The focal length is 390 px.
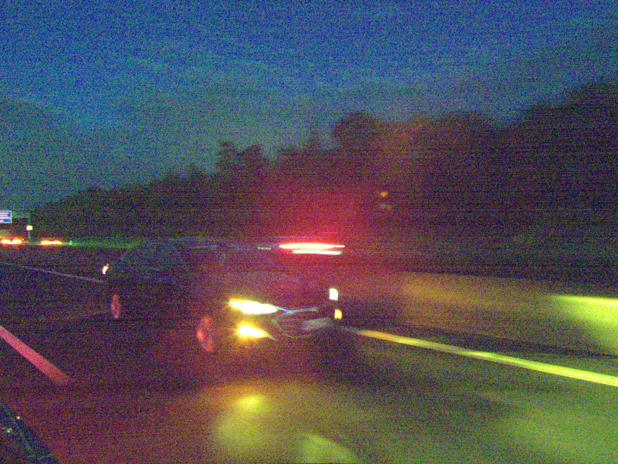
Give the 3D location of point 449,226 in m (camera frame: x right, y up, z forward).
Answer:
(11.08, 0.40, 30.18)

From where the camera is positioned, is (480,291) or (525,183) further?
(525,183)

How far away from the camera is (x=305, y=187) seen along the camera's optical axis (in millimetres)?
40700

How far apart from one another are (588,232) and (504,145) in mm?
8148

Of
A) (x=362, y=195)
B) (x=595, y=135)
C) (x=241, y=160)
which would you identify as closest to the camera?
(x=595, y=135)

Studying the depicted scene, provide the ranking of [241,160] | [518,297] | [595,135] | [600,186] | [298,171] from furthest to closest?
[241,160], [298,171], [595,135], [600,186], [518,297]

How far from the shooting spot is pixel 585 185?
23656 mm

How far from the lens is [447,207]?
29.2m

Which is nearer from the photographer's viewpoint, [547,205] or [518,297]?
[518,297]

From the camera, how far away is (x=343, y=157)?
145 feet

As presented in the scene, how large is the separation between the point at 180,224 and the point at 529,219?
1794 inches

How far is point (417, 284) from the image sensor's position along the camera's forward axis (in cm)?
668

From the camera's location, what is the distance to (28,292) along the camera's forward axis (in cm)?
1111

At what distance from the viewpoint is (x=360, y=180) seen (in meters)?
33.3

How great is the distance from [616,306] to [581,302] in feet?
1.19

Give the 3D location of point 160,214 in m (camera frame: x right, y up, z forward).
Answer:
(-22.84, 2.60, 60.04)

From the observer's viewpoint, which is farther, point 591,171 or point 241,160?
point 241,160

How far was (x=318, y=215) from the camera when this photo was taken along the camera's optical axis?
3955 centimetres

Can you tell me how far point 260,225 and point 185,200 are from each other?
67.9ft

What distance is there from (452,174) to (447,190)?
2516 mm

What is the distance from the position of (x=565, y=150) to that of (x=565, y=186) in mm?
4727

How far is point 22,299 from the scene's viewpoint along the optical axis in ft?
32.0

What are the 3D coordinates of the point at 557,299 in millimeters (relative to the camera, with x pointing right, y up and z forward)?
(3437, -903, 5224)
